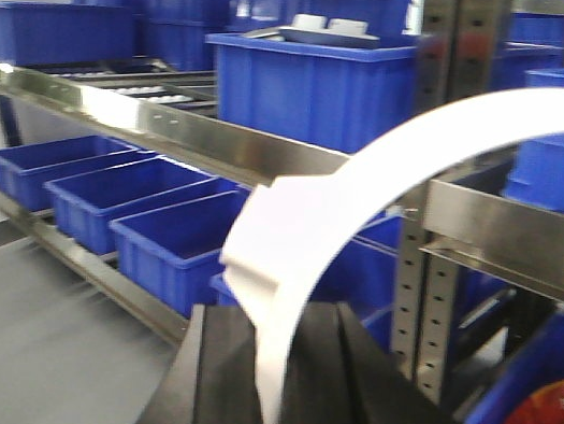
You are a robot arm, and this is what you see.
[request] I'd like the distance from the camera to the blocky fitting at (258,228). Tell me briefly.
[reply] Close to 0.10 m.
[request] If I'm looking through this camera, how far away is the spot at (242,218)? Tell me briefly.
[reply] Somewhere near 0.10 m.
[request] Would you say the spot at (15,238) sits under 1 m away from the camera?
[reply] no
[request] Depth to the spot at (80,386), please. Tell me briefly.
[reply] Maybe 1.64 m.
[request] Check whether the distance from the camera to the spot at (173,126) is below 3 m.
[reply] yes
[request] Which is nearest the camera out of the spot at (438,264) and the spot at (361,277)? Tell me briefly.
[reply] Going with the spot at (438,264).
[request] Estimate the real-world distance between the spot at (15,238) and the blocky fitting at (258,228). Tell me briefly.
[reply] About 2.68 m, straight-line.
[request] Tell me how far into the scene the spot at (389,283) sits, measured from the camera. Answer in a sentence.
[reply] The spot at (389,283) sits about 1.38 m away.
